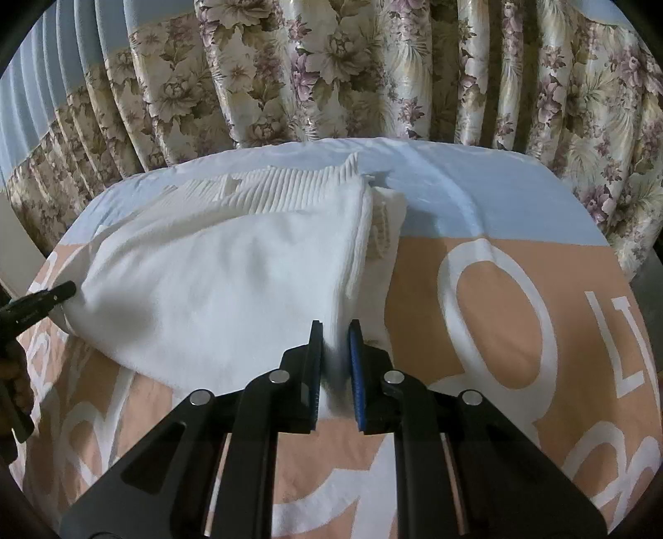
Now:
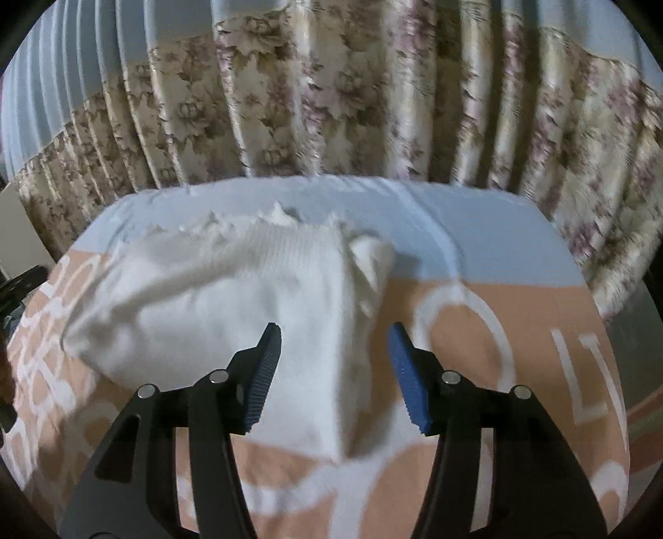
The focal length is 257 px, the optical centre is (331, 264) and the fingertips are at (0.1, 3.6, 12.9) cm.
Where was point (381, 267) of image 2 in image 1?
[394, 219]
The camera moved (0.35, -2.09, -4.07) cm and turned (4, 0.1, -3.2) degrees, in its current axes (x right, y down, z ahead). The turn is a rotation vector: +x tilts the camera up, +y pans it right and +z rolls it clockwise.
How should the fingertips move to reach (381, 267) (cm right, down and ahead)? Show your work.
In image 1: (394, 219)
Lens distortion: small
Corrected for the turn = (394, 219) rotated by (-4, -0.1, 3.2) degrees = (395, 241)
Disparity in y = 241 - 267 = -26 px
Pixels from centre = 241 - 264 = -23 px
Depth = (focal length · move down - pixels from centre · move ahead) / disparity = (257 · (-2.09) - (-23) · (-4.07)) / (-26) = (-537.13 - 93.61) / (-26) = -630.74 / (-26) = 24.3 cm
Right of the camera = (x - centre x) · depth / focal length = (381 - 331) · 24.3 / 257 = 4.7 cm
Down from the camera = (y - centre y) · depth / focal length = (267 - 264) · 24.3 / 257 = 0.3 cm
From the fingertips = (right, down, depth) - fingertips = (4.7, 0.3, 24.3) - (0.1, 3.6, 12.9) = (4.6, -3.3, 11.4) cm
If I closed now, would that point be between the fingertips? no
